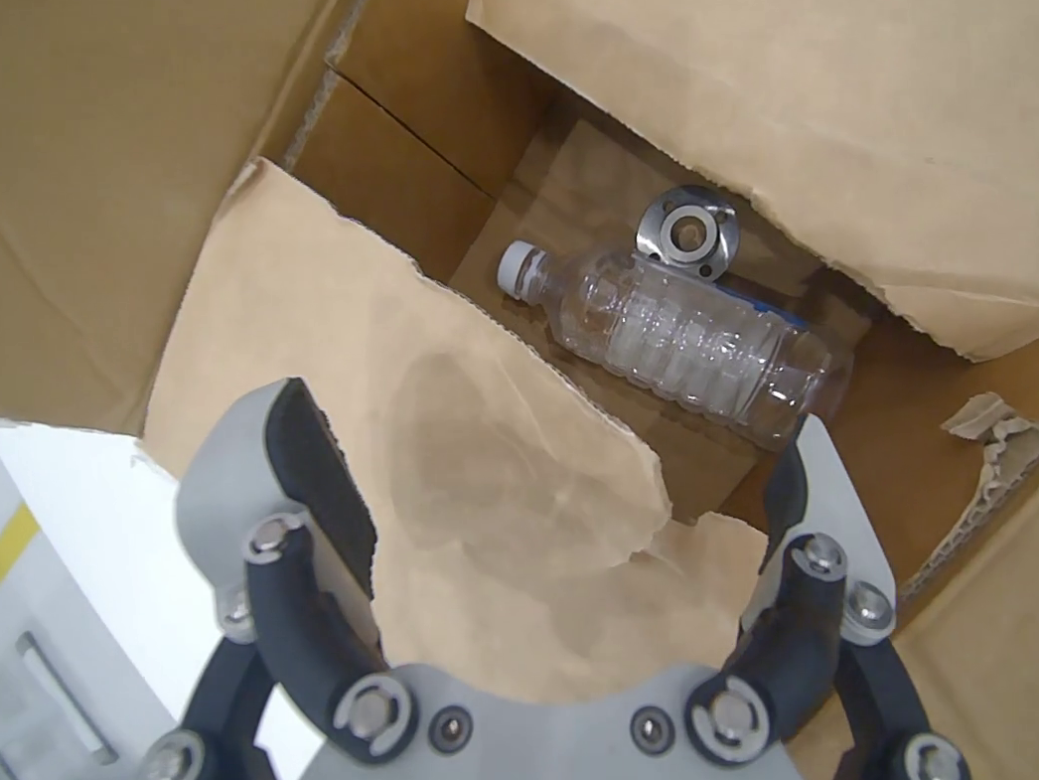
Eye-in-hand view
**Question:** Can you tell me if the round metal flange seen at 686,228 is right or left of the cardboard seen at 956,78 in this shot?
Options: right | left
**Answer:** left

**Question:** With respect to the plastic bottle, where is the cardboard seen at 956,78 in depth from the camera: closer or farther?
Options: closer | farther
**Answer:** closer

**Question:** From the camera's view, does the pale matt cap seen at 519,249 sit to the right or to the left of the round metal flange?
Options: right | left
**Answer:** left

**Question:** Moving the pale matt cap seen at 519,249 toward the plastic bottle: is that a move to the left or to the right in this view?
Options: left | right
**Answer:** right

